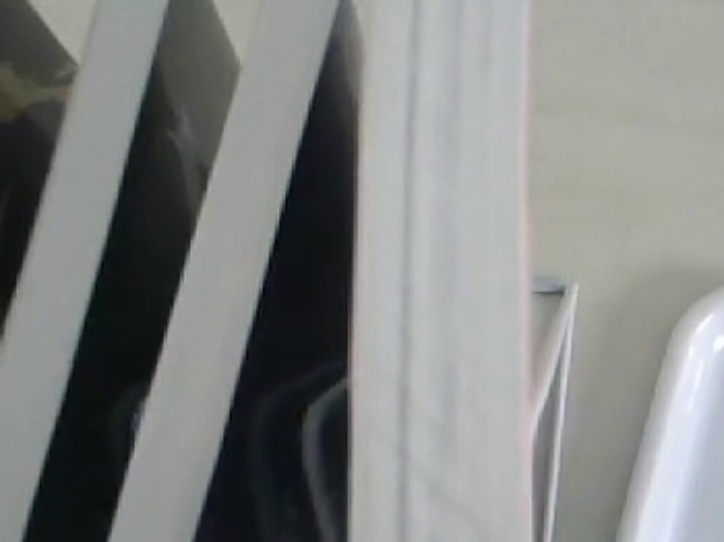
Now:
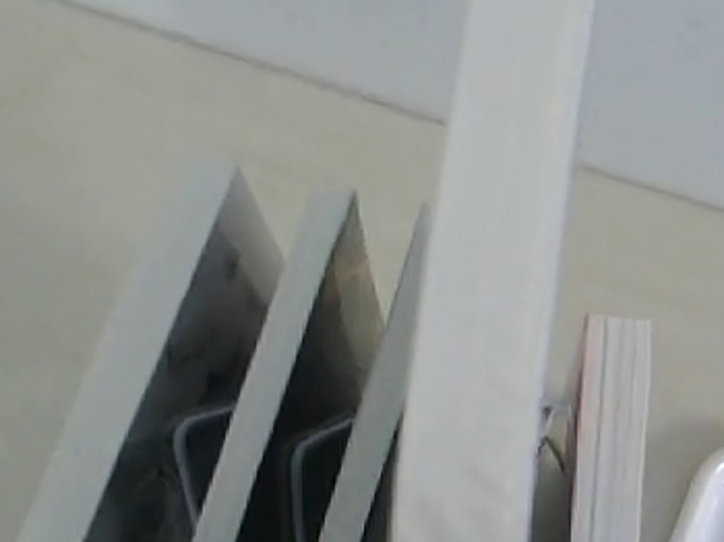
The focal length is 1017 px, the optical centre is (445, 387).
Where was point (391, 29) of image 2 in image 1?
out of view
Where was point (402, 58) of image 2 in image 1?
out of view
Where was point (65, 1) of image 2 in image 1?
out of view
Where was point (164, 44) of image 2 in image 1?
out of view
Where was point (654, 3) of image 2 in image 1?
out of view
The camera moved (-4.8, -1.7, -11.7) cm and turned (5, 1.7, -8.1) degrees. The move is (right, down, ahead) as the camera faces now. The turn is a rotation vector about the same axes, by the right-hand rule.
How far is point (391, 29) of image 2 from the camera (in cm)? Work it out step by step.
Same point in image 1: out of view, so can't triangulate
Estimated depth ~ 49.6 cm
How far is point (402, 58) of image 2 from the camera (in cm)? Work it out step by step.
Same point in image 1: out of view, so can't triangulate
Estimated depth ~ 51.3 cm
